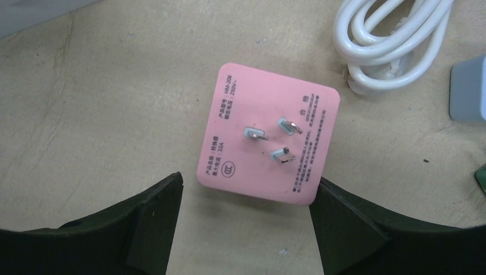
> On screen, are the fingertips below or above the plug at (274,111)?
below
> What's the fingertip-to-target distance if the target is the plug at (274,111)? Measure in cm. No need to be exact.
approximately 5 centimetres
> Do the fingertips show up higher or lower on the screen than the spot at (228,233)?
higher
